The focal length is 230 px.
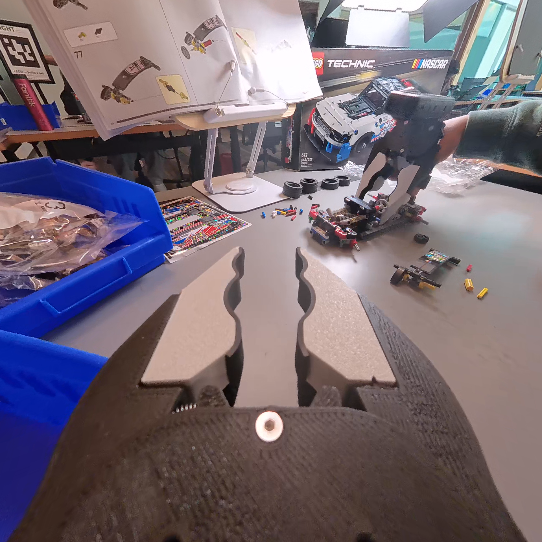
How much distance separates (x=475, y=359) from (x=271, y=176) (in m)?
0.57

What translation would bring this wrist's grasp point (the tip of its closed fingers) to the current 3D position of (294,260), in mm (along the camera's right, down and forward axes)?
(34, -2, 183)

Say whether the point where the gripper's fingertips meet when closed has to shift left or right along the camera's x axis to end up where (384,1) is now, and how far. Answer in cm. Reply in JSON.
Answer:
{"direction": "right", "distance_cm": 27.0}

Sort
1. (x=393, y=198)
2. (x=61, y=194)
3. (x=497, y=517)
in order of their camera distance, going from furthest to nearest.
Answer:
(x=61, y=194)
(x=393, y=198)
(x=497, y=517)

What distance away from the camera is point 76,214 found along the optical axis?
0.976 ft

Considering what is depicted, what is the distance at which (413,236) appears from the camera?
0.39 m

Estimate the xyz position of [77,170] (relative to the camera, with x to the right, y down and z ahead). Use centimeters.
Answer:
(-29.1, -15.2, 34.2)

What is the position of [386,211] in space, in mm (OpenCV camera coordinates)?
(193, -99, 379)

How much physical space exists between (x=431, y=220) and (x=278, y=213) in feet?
0.95

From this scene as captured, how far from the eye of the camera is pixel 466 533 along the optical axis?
0.04 m

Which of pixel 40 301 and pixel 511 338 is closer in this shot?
pixel 40 301

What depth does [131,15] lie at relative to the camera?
28.6 cm

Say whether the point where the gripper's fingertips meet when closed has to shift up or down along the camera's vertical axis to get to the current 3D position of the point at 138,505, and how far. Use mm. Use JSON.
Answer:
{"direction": "down", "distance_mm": 55}

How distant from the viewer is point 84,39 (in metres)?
0.27

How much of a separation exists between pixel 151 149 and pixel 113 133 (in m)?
1.37

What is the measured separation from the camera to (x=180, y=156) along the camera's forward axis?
8.283ft

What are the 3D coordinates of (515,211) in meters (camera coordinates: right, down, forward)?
(0.498, -0.121, 0.462)

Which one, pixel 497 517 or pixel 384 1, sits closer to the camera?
pixel 497 517

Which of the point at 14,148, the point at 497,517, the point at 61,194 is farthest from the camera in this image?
the point at 14,148

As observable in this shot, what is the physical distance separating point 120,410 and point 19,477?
189 mm

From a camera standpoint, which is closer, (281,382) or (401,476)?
(401,476)

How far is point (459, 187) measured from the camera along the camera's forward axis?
0.53 meters

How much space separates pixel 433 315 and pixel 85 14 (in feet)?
1.75

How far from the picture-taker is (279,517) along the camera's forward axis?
1.52 inches

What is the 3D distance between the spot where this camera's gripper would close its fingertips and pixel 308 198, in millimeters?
400

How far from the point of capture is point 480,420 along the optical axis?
0.578 ft
